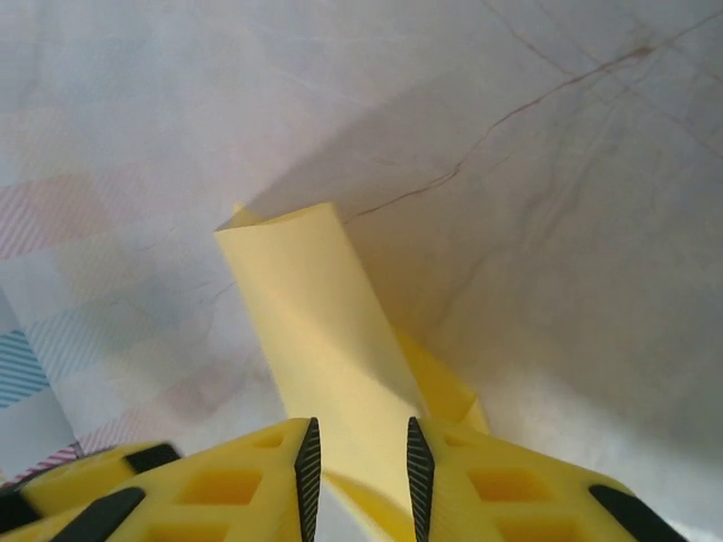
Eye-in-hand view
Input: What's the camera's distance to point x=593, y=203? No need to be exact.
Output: Roughly 0.08 m
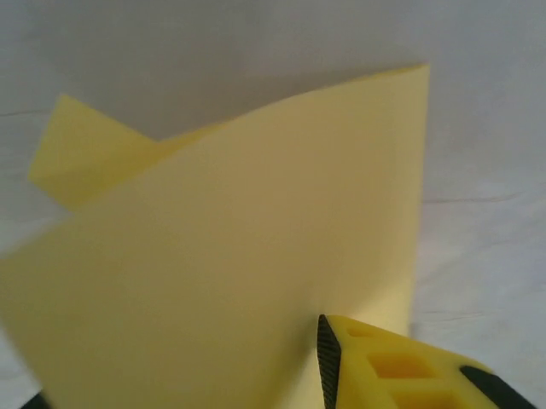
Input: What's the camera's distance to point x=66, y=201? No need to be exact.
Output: Roughly 0.08 m
